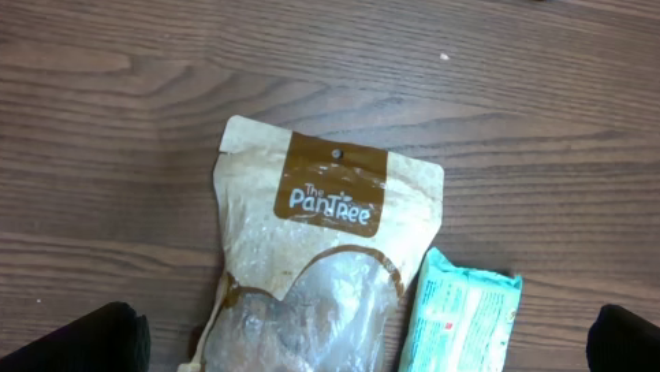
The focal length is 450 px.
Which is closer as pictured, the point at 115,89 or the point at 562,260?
the point at 115,89

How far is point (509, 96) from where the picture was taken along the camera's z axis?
0.328 m

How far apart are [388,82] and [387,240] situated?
11.3 centimetres

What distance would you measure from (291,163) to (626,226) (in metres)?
0.273

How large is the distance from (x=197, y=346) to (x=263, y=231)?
0.085m

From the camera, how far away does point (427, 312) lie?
30.1 centimetres

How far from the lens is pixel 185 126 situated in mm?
303

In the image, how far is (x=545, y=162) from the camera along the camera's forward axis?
13.12 inches

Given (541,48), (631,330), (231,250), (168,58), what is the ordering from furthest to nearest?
1. (541,48)
2. (168,58)
3. (231,250)
4. (631,330)

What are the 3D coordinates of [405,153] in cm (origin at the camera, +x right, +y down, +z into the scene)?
(5.5, -2.4, 32.0)

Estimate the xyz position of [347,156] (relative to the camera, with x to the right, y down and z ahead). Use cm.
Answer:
(1.3, -2.0, 30.7)

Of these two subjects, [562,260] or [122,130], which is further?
[562,260]

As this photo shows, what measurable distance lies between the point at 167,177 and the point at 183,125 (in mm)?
36

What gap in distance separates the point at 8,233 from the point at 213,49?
0.175 metres

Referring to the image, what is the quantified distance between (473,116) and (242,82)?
16.9cm

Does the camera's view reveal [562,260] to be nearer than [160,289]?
No

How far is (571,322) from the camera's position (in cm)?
34.1

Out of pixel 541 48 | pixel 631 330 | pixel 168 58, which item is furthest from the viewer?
pixel 541 48

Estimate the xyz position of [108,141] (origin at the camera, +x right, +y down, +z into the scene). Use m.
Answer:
(-0.144, -0.029, 0.298)

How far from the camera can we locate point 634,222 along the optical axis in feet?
1.130

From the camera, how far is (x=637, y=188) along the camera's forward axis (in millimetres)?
343

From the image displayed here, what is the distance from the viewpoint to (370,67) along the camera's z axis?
0.315m

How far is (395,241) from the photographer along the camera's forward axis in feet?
0.979
